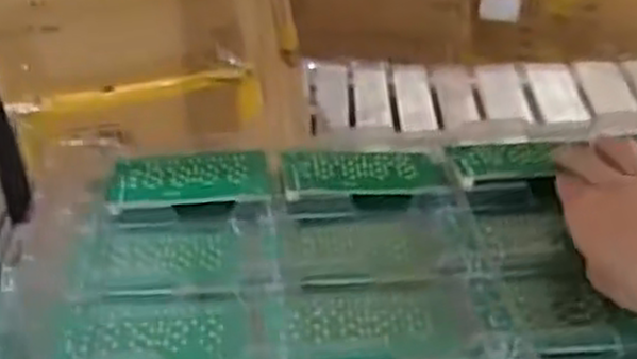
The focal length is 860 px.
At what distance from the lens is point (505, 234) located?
1.794 ft

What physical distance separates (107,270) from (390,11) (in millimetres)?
1877

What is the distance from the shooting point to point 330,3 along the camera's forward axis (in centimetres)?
233.8

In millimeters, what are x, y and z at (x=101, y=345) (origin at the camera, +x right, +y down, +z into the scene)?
(-119, 91, 464)

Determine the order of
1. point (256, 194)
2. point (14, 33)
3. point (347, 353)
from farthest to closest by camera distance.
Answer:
point (14, 33)
point (256, 194)
point (347, 353)

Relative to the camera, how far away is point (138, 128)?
1010 mm

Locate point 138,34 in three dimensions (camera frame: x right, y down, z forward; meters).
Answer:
(-0.208, -0.168, 0.978)

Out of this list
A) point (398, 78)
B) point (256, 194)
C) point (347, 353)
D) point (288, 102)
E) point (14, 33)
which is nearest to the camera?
point (347, 353)

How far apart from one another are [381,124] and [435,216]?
1.43m

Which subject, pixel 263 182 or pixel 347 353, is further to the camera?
pixel 263 182

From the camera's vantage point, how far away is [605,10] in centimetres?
234.8

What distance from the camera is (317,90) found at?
209.8 cm

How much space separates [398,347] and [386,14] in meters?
1.93

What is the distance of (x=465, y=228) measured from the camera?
1.781 ft

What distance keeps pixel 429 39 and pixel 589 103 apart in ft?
1.56

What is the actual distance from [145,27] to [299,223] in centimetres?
50.9

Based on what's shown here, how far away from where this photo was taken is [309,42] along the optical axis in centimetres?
239.3

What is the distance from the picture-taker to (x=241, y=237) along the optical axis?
1.771 feet

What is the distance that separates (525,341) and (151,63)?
650 mm

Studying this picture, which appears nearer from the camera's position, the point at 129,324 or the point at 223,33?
the point at 129,324

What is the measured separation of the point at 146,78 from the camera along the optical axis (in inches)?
39.36

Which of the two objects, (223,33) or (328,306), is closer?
(328,306)

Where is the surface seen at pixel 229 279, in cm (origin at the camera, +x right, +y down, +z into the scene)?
(-5.4, 6.0, 51.2)
